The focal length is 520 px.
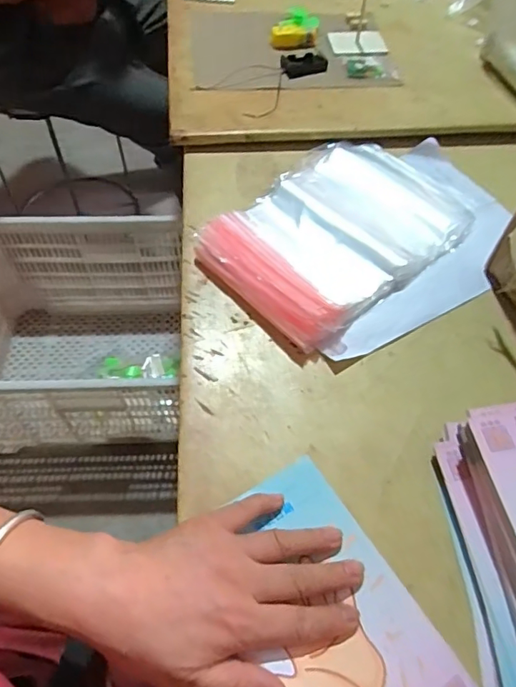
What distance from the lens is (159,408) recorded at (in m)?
1.080

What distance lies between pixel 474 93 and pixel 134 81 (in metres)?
0.705

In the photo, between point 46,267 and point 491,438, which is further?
point 46,267

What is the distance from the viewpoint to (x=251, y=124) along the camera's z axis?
0.661m

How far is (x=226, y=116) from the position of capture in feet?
2.194

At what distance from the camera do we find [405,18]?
814 mm

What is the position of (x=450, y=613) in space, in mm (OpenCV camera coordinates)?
(139, 196, 379)

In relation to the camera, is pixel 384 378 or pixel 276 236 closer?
pixel 384 378

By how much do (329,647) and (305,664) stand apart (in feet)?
0.070

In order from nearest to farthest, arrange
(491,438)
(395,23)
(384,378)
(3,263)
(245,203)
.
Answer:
1. (491,438)
2. (384,378)
3. (245,203)
4. (395,23)
5. (3,263)

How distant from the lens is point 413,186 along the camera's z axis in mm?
621

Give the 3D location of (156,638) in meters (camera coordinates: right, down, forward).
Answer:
(-0.059, 0.172, 0.306)

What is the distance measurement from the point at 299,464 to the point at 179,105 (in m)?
0.495

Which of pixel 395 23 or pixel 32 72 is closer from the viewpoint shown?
pixel 395 23

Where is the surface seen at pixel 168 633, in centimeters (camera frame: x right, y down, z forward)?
(-5.3, 17.1, 30.8)

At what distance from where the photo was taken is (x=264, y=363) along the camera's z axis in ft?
1.610

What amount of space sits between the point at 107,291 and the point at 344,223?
38.08 inches

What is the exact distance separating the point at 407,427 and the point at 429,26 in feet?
2.186

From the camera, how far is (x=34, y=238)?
1222 millimetres

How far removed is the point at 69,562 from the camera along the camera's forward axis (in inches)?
12.75

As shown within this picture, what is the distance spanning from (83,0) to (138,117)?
9.48 inches

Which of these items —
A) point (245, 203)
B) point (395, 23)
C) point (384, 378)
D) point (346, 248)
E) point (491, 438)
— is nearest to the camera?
point (491, 438)

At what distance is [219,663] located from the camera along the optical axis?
0.319 m
